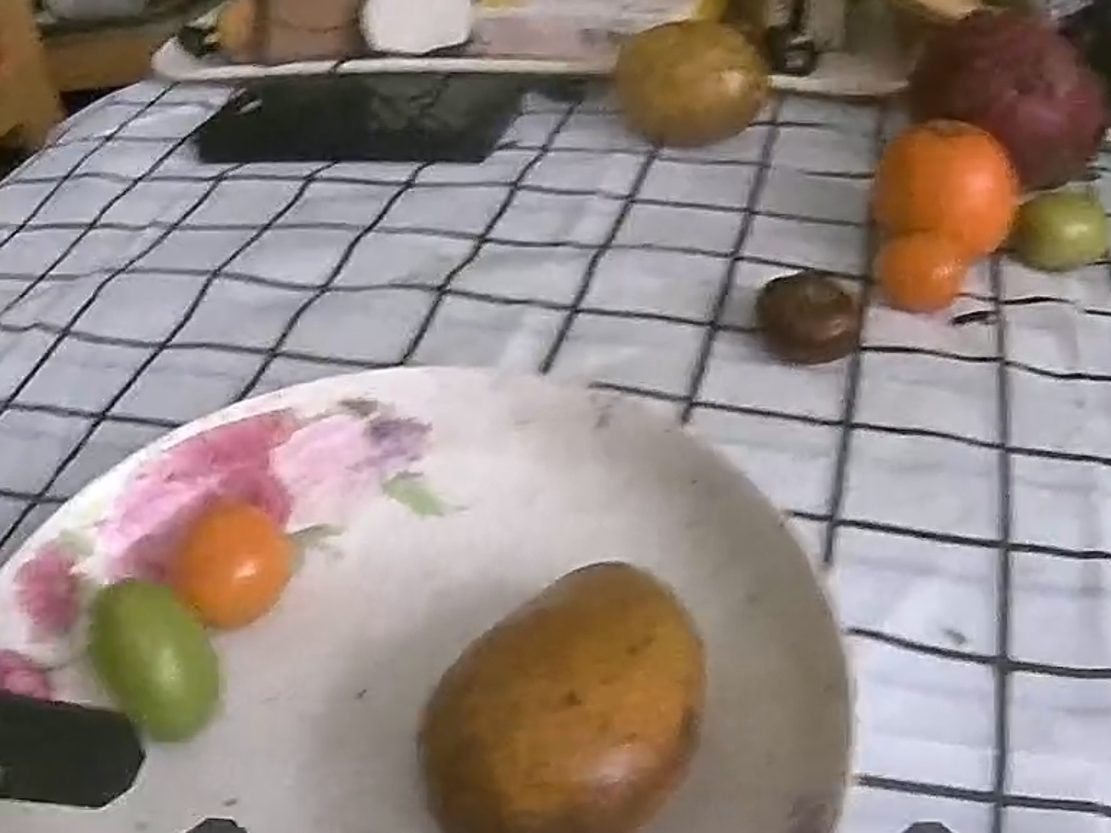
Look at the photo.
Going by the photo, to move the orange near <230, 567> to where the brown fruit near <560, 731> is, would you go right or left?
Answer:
right
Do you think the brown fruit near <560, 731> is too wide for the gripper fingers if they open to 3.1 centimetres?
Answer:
yes
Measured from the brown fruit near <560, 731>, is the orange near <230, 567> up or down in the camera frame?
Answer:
up
